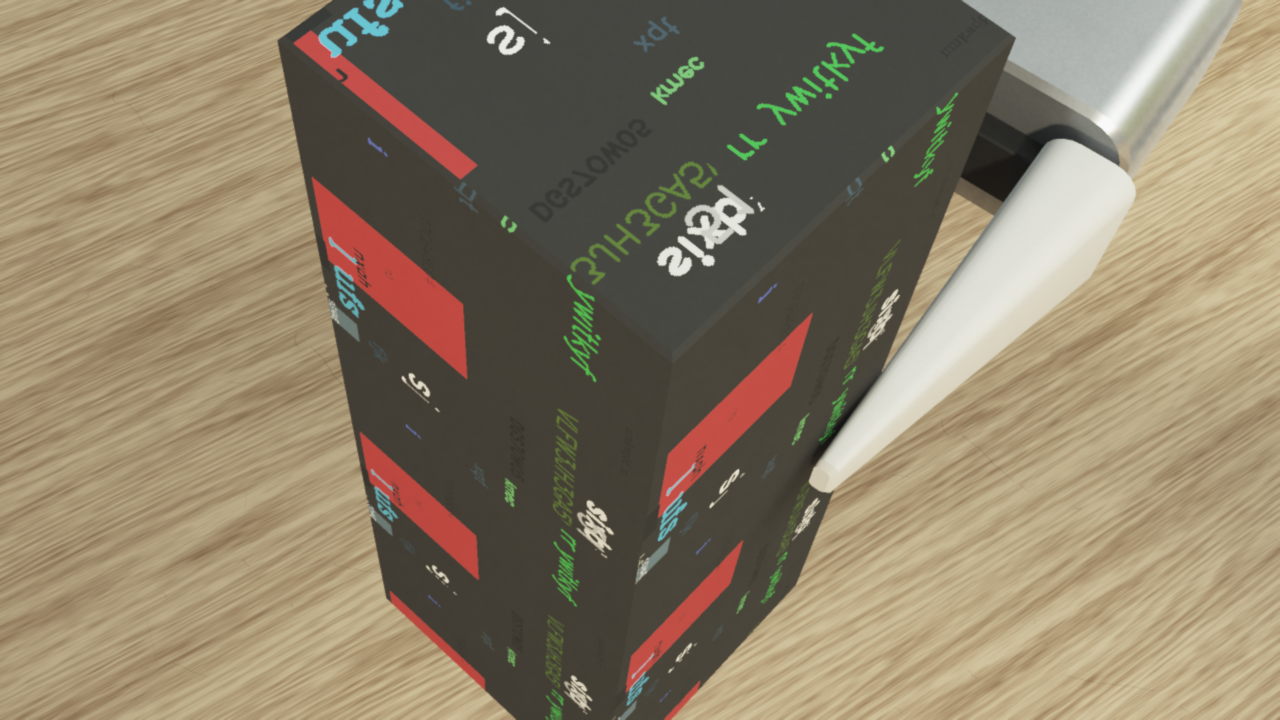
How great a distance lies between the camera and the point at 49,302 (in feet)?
2.44

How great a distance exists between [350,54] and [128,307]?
1.854 ft

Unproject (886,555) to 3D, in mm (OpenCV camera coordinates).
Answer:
(98, 78, 653)

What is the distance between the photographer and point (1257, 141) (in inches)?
32.08

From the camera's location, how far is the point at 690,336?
0.638 feet

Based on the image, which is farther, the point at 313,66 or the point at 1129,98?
the point at 1129,98

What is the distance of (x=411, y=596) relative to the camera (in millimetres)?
368

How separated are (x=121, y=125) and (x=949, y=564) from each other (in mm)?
464

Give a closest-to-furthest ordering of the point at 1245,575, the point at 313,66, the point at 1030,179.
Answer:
the point at 313,66, the point at 1030,179, the point at 1245,575

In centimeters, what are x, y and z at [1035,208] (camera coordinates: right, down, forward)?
(7.5, -2.9, 31.0)

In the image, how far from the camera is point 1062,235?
30.9cm

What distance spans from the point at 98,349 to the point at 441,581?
0.44 m

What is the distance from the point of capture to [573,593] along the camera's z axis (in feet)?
0.92

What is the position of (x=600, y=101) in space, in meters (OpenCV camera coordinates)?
(-0.005, -0.033, 0.210)

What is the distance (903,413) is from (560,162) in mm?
116

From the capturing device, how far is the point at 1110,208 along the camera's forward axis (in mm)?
312

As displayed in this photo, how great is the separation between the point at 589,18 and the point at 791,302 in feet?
0.15

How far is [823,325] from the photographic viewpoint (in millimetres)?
242

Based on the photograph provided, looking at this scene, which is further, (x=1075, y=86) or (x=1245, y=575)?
(x=1245, y=575)

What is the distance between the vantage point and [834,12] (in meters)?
0.22

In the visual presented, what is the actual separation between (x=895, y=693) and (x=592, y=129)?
44.5 cm

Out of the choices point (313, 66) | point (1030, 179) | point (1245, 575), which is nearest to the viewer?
point (313, 66)
